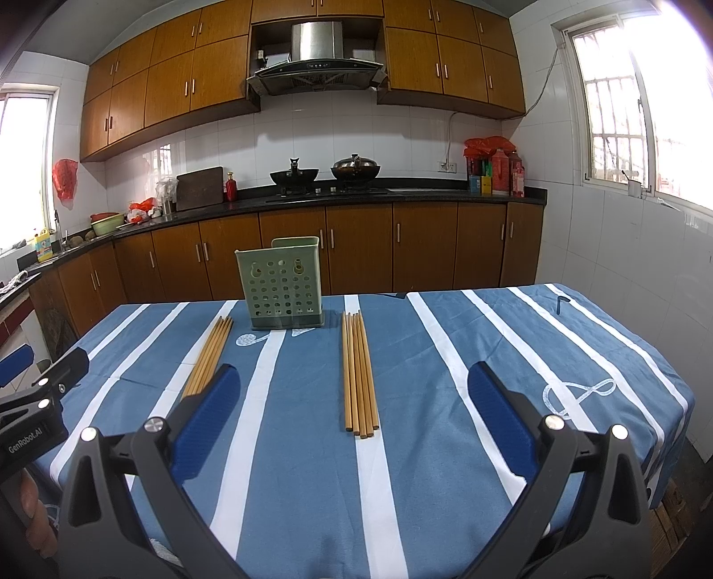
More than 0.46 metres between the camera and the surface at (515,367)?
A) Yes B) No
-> B)
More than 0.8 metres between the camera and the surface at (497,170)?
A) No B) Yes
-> B)
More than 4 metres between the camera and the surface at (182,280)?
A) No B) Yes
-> A)
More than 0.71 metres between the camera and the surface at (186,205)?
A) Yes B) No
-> A)
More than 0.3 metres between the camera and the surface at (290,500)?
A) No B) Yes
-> A)
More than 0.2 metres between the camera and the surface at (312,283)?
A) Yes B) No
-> A)
